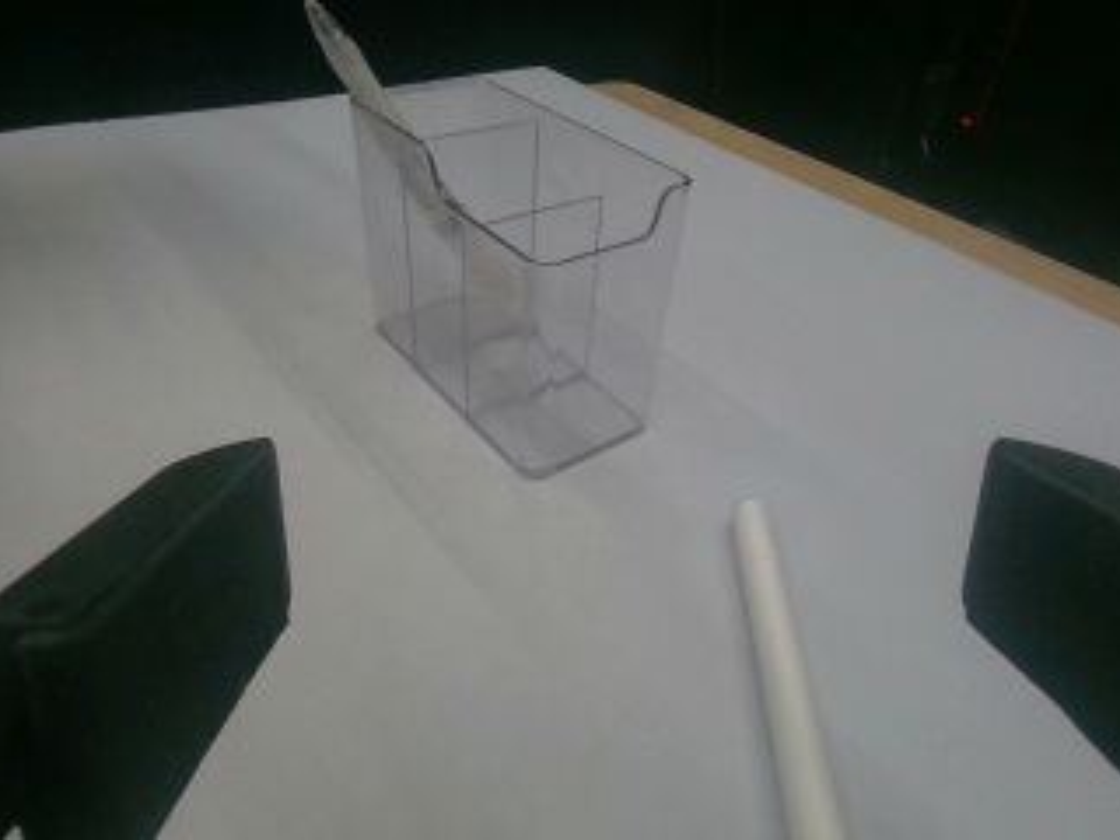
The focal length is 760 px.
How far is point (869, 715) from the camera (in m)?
0.210
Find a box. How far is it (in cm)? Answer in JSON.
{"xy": [526, 264], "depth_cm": 22.1}
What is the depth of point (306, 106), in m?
0.580
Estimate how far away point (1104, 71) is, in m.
1.702
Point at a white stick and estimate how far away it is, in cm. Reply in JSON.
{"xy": [782, 684], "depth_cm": 20.6}
